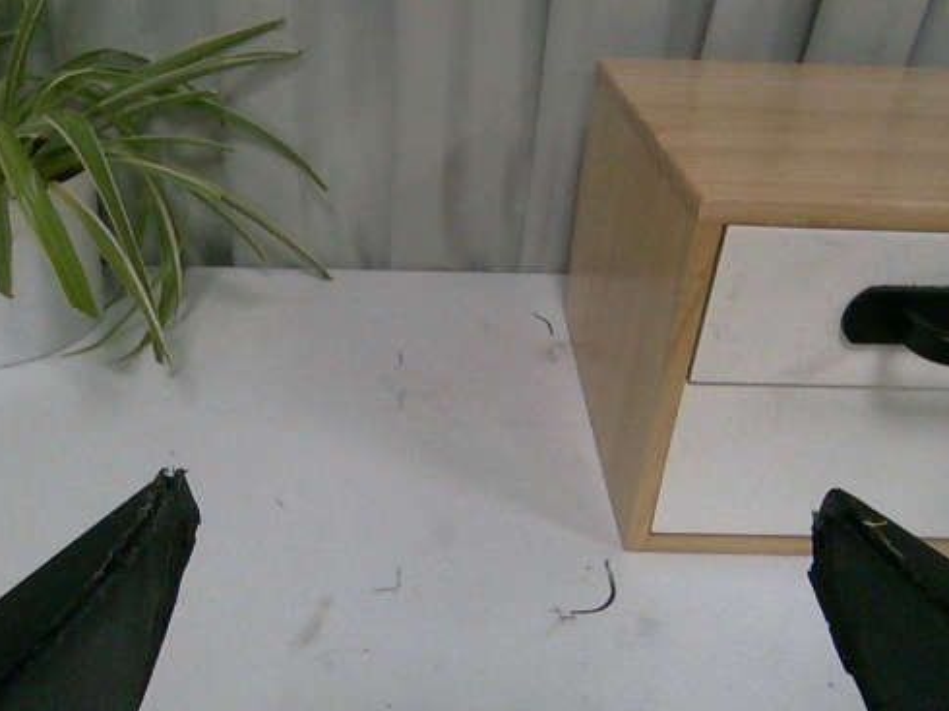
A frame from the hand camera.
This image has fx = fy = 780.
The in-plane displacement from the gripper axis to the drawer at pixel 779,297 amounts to 0.148 metres to the right and 0.091 metres down.
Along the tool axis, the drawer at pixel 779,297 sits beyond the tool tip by 0.220 metres.
